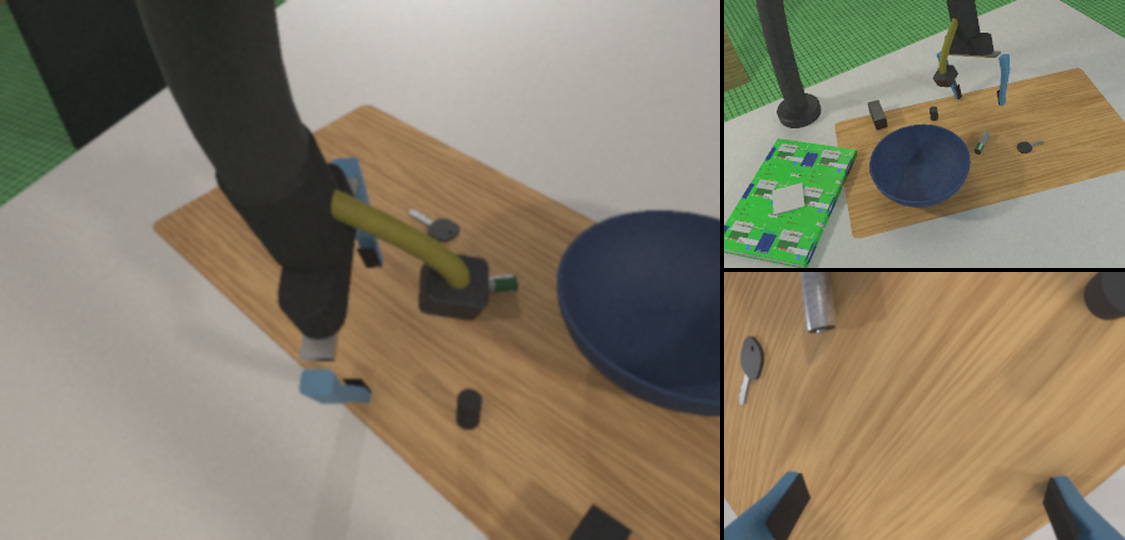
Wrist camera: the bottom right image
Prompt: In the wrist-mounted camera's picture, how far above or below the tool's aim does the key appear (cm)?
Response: 4.2 centimetres up

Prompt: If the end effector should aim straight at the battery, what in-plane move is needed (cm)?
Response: 4.6 centimetres to the left and 8.1 centimetres up

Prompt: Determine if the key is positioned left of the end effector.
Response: Yep

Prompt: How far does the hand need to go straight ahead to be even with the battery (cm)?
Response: About 3.3 centimetres

